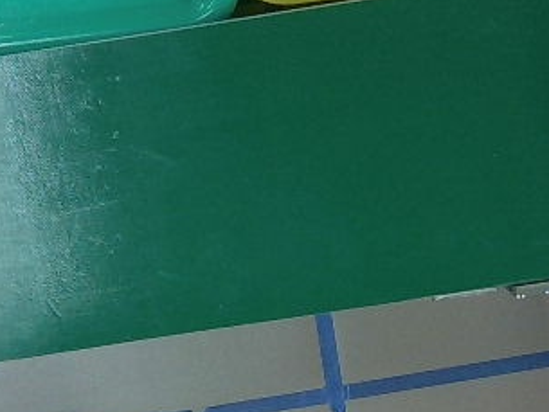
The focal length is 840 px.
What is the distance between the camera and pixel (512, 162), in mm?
410
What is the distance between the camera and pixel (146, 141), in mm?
408
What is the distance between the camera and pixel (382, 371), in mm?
502
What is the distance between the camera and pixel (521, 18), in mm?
401
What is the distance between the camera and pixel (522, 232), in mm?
415
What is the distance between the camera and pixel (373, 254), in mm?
416
